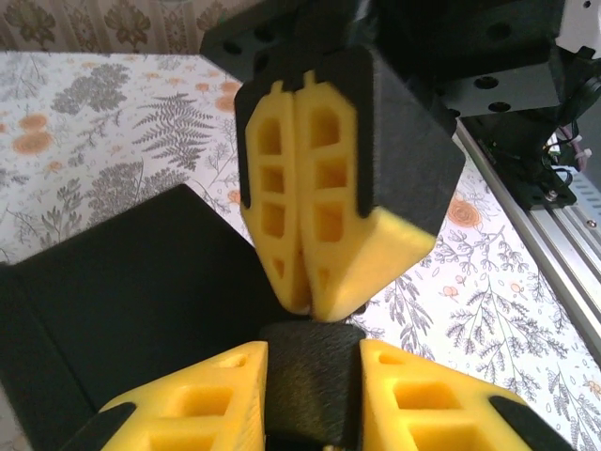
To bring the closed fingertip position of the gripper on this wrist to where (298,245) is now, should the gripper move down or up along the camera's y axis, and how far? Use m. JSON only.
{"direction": "up", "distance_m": 0.029}

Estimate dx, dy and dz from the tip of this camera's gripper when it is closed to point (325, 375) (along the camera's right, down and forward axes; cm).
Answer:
(0.3, 0.0, -1.0)

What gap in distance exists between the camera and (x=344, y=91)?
86 mm

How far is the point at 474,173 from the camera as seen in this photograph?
45.2 cm

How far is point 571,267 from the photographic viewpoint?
1.222 feet

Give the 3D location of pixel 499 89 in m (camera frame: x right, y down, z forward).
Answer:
(0.060, -0.042, 0.111)

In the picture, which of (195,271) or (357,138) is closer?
(357,138)

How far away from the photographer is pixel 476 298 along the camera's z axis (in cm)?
33.9

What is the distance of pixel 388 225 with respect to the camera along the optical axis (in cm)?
8.6

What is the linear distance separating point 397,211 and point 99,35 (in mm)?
684

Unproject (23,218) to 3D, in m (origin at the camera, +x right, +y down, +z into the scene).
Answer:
(-0.272, -0.007, 0.352)

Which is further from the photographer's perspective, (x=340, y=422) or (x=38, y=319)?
(x=38, y=319)

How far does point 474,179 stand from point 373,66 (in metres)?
0.413

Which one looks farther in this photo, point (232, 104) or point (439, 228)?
point (232, 104)

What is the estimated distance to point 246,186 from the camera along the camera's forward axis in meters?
0.116

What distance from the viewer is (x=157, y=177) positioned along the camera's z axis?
40.2cm

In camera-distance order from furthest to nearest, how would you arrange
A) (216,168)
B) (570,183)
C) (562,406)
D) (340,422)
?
1. (570,183)
2. (216,168)
3. (562,406)
4. (340,422)

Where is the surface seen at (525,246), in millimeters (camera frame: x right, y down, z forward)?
(237, 22, 389)

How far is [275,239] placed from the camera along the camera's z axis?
108 mm

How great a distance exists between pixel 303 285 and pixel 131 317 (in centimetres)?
5.5

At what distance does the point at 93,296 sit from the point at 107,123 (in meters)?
0.410

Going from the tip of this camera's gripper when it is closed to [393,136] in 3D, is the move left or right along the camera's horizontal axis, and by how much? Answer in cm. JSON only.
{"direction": "right", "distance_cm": 1.9}

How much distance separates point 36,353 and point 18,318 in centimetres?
1.6

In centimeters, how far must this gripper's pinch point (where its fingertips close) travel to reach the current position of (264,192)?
4.9

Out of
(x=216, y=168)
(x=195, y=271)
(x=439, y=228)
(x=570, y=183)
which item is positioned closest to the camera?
(x=439, y=228)

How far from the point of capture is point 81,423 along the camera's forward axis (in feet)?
0.315

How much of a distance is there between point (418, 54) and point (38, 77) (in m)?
0.585
